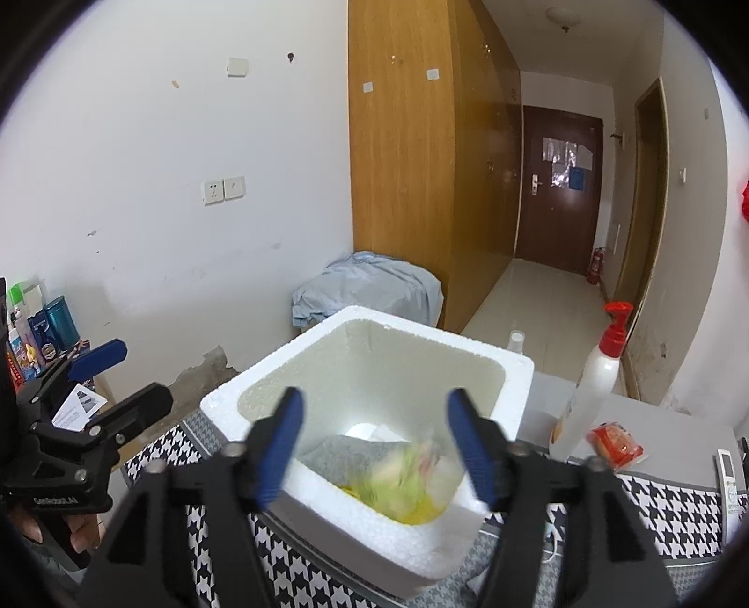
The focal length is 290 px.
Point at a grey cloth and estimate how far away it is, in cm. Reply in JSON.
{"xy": [383, 284], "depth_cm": 131.4}
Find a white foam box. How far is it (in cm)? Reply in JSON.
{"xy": [363, 366], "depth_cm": 27.8}
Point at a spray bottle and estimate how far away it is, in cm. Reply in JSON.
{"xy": [597, 383], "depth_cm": 21.4}
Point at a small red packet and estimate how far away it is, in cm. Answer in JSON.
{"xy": [609, 433], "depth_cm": 26.0}
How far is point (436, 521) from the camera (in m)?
0.10
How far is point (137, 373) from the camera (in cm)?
77.2
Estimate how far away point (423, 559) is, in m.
0.08
